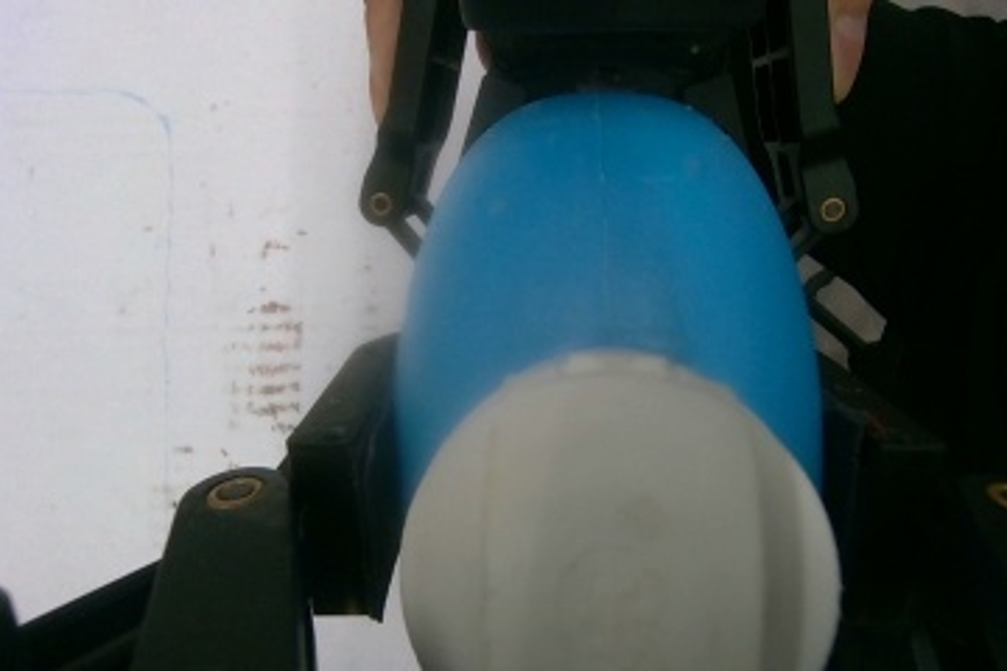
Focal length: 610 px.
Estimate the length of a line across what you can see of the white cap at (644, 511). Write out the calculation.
Physical size ≈ 3.9 cm
Endpoints: (412, 511), (823, 511)
Size in the image = 823 - 412 = 411 px
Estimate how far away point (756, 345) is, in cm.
6.6
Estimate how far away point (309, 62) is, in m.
0.331
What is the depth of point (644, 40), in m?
0.089
